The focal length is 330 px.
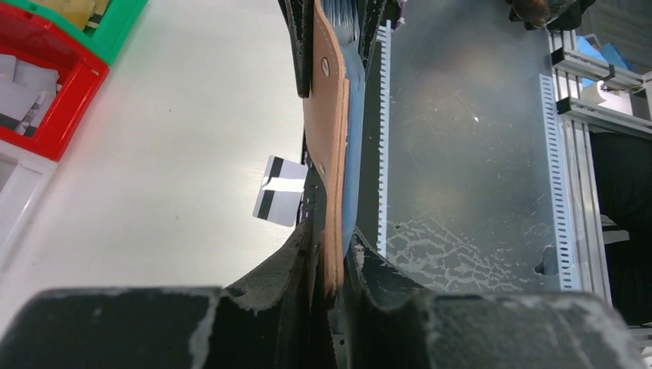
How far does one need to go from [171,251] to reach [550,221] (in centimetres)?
61.1

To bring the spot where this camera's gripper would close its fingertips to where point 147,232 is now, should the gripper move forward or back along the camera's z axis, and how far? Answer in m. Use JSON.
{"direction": "forward", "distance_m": 0.225}

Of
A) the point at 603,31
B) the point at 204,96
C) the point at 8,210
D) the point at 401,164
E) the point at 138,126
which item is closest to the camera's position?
the point at 8,210

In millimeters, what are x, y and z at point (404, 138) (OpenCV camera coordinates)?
(113, -73, 519)

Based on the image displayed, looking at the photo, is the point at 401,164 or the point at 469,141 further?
the point at 469,141

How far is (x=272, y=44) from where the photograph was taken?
47.8cm

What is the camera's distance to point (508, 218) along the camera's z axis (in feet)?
1.824

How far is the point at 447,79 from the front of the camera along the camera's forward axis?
1.895ft

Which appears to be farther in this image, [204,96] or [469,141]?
[469,141]

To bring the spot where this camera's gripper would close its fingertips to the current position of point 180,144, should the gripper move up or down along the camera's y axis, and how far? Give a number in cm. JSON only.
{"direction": "up", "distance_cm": 6.9}

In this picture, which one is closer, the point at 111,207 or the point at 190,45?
the point at 111,207

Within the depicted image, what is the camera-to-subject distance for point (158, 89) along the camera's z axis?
0.412 meters

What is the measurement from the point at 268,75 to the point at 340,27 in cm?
37.7

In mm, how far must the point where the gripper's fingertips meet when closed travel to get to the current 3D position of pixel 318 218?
283

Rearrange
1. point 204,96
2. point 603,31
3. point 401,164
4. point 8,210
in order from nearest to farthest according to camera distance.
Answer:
point 8,210, point 204,96, point 401,164, point 603,31

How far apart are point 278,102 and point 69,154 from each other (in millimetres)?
251

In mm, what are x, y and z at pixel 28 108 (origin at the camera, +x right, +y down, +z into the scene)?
(-317, -81, 344)

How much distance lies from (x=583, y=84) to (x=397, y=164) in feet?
1.705

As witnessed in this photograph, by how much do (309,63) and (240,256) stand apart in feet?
1.050

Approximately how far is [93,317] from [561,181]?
74.4 cm

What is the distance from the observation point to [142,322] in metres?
0.032

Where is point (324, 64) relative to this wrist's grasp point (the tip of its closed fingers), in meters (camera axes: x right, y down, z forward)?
(0.000, -0.060, -0.034)

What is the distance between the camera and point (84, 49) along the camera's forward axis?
1.135 ft

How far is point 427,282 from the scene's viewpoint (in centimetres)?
47.8

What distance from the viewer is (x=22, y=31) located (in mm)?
326

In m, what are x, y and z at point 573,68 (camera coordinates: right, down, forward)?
(0.509, -0.245, 0.690)

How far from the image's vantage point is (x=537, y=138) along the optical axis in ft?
2.043
